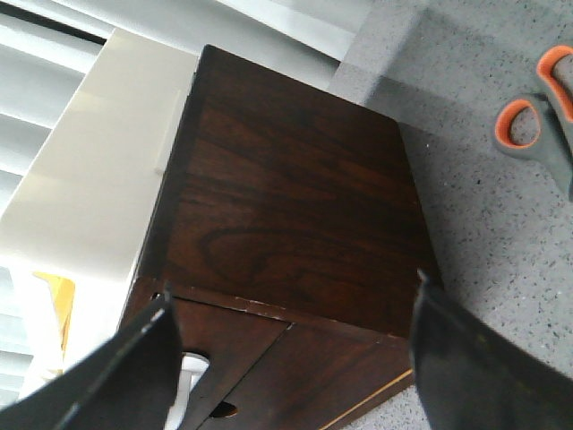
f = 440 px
Question: Along the approach vector, what's the offset from the TCP to the scissors at pixel (550, 148)? (in inches)
Answer: ~6.1 in.

Question: Determine the left-right offset of the scissors at pixel (550, 148) from the fingertips. (in inches)
Answer: 5.9 in to the right.

